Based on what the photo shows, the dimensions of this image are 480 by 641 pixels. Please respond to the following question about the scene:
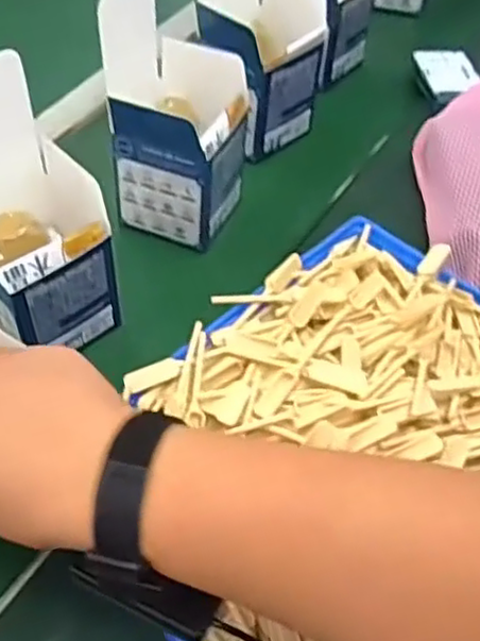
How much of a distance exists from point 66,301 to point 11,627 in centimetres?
20.7

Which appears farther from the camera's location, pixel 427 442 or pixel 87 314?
pixel 87 314

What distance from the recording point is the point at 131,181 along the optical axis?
1.849ft

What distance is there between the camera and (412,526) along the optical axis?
27.3 centimetres

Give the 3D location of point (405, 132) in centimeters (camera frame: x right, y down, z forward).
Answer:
(15.4, -17.7, 71.1)

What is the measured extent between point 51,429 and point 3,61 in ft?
0.850

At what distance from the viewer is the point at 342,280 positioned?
514 millimetres

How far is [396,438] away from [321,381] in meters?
0.057

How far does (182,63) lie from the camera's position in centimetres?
56.6

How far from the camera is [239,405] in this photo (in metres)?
0.424

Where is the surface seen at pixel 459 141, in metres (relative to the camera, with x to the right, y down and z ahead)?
(0.173, -0.141, 0.602)

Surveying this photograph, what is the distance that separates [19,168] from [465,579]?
37.8 centimetres

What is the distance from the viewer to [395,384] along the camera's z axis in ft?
1.470

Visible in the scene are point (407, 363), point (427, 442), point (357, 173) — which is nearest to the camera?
point (427, 442)

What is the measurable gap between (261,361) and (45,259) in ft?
0.504

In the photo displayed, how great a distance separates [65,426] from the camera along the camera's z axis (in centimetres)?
28.8

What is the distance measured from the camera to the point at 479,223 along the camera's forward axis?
54.5 centimetres

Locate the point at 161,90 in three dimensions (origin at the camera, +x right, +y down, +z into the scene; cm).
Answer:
(-6.5, -18.3, 58.2)

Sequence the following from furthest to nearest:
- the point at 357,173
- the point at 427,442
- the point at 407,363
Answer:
the point at 357,173
the point at 407,363
the point at 427,442

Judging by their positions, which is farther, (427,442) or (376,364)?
(376,364)

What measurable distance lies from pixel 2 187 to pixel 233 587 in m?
0.327

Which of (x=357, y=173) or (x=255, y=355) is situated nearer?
(x=255, y=355)

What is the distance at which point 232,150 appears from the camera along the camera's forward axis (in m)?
0.570
